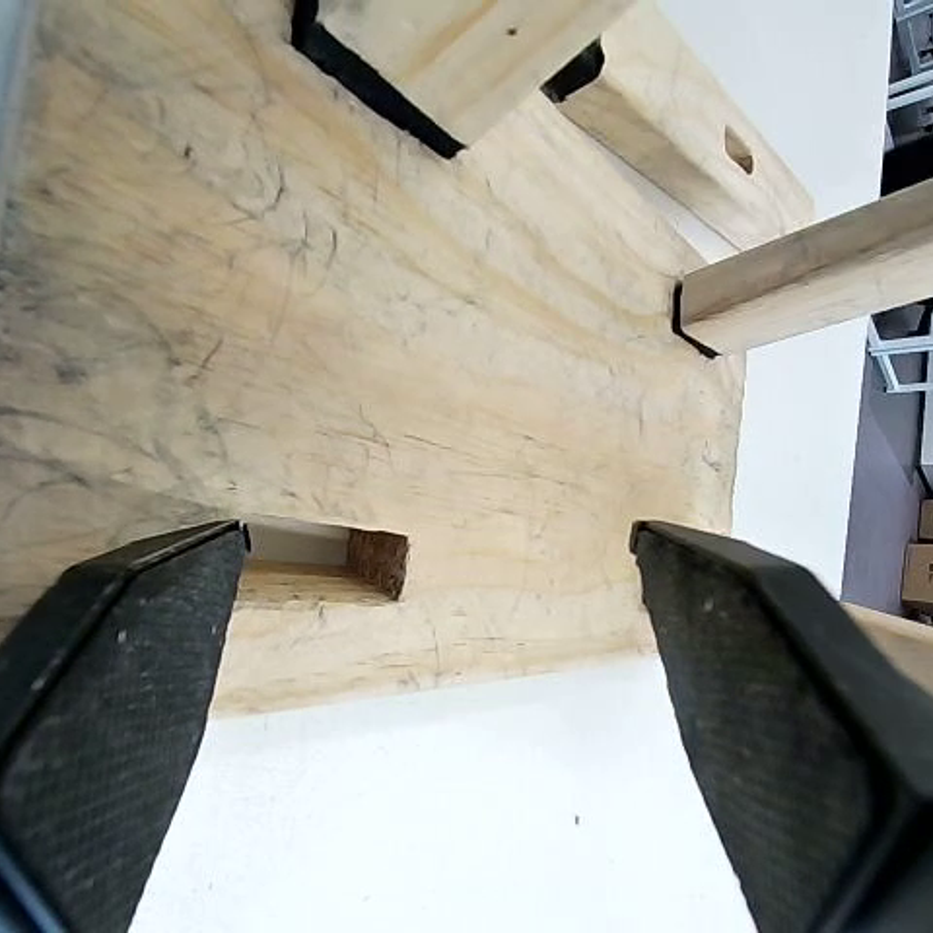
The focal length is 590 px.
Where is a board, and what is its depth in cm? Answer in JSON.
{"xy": [253, 306], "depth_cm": 9.8}
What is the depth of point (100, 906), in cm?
6.1
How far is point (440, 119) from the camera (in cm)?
11.5
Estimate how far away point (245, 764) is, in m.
0.11
